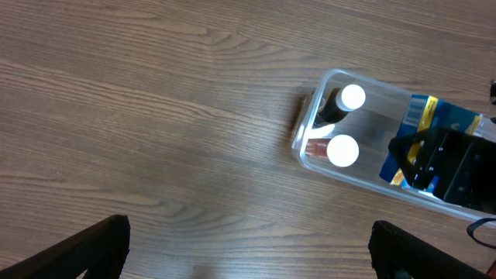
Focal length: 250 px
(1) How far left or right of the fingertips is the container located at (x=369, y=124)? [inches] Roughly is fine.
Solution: 8 in to the right
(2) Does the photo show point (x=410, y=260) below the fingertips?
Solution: yes
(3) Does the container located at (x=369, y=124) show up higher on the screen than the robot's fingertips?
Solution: yes
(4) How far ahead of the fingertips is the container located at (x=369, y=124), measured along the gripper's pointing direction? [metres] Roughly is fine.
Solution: approximately 0.32 m
